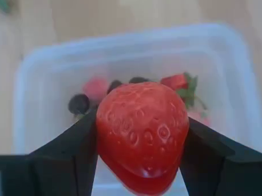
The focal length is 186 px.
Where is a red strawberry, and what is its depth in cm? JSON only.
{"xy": [141, 135], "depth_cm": 7.6}
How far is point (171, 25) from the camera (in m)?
0.23
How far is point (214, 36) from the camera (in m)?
0.14
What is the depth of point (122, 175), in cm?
8.5
